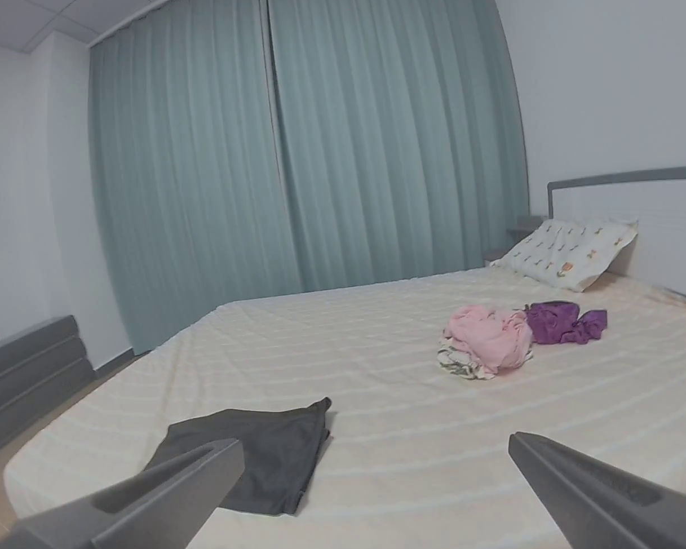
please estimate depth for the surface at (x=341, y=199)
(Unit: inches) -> 74 inches
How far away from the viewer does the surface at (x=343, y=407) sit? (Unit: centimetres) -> 56 centimetres
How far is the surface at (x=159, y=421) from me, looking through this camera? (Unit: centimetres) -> 58 centimetres
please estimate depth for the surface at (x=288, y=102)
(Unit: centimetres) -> 180 centimetres
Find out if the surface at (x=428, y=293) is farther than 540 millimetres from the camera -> Yes
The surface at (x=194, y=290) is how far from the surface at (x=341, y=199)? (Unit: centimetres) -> 130 centimetres
